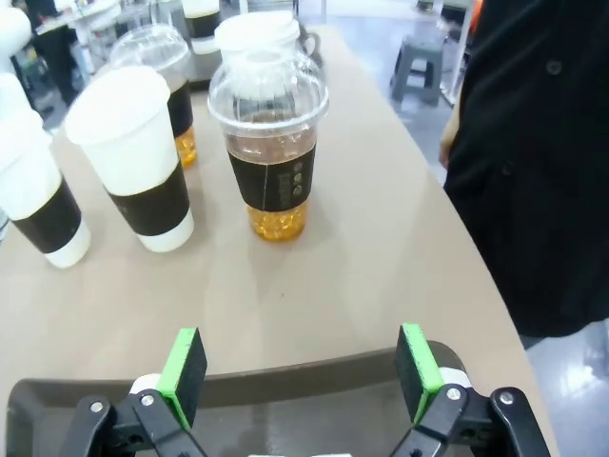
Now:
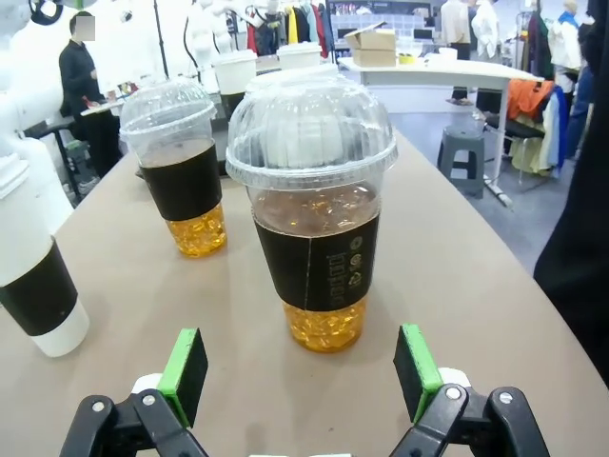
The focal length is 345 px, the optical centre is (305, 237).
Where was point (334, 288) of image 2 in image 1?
[283, 196]
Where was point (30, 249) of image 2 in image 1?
[47, 184]
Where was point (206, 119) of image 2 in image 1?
[183, 61]
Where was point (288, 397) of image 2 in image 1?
[253, 275]
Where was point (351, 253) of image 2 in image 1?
[294, 173]
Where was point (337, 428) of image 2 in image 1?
[287, 296]
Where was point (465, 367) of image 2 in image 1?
[381, 257]
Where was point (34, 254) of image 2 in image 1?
[50, 187]
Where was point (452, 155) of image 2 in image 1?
[410, 64]
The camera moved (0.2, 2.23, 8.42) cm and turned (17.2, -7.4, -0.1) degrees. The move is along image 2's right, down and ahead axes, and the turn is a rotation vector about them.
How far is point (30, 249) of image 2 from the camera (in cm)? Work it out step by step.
Match in image 1: (47, 184)
Lens distortion: too large to triangulate
Estimated depth ≈ 20.1 cm
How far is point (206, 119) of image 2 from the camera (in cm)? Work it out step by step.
Match in image 1: (183, 61)
Lens distortion: too large to triangulate
Estimated depth ≈ 28.5 cm
